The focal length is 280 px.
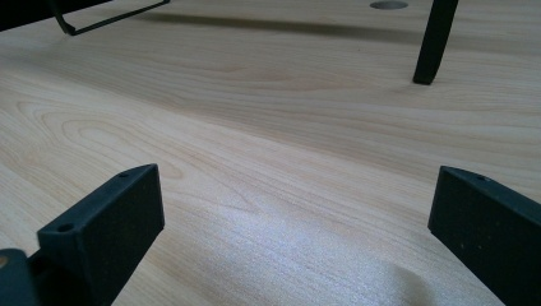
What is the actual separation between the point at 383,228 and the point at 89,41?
55.4 centimetres

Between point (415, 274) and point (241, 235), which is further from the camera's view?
point (241, 235)

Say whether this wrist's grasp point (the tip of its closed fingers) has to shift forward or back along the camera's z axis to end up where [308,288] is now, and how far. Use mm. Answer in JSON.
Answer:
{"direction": "forward", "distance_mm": 18}

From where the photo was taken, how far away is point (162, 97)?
11.56 inches

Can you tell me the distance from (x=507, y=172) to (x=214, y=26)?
459 mm

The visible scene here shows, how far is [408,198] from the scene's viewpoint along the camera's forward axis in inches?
6.52

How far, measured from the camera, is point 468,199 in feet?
0.26

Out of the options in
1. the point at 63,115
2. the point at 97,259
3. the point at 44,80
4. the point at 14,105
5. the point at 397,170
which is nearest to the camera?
the point at 97,259

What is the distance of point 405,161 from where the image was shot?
190 mm

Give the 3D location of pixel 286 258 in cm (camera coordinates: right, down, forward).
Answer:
(0.9, 5.5, 14.4)

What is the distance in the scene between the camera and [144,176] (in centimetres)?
8.5

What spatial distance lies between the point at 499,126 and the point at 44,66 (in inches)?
21.69

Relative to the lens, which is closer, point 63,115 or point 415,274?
point 415,274

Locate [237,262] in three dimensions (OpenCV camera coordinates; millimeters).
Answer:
(-17, 57, 144)

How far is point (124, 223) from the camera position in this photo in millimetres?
74

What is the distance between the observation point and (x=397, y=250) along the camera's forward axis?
14.1 cm

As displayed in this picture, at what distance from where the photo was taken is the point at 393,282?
0.13 metres

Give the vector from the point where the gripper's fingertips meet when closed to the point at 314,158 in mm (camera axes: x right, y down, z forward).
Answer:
(23, -2, 88)

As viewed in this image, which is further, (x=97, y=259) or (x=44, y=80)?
(x=44, y=80)

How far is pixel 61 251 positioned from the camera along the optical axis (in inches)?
2.26

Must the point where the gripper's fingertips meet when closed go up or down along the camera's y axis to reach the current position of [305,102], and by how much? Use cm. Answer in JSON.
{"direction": "up", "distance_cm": 5.4}

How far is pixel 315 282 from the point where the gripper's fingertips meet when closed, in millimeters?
61

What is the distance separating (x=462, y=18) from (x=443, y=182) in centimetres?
43.9

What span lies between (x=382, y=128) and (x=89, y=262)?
0.21 m

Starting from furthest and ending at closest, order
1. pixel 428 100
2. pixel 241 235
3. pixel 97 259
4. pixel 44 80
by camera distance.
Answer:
1. pixel 44 80
2. pixel 428 100
3. pixel 241 235
4. pixel 97 259

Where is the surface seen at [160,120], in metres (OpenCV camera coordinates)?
(-0.103, -0.030, 0.259)

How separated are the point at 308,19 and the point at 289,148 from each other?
34.0 cm
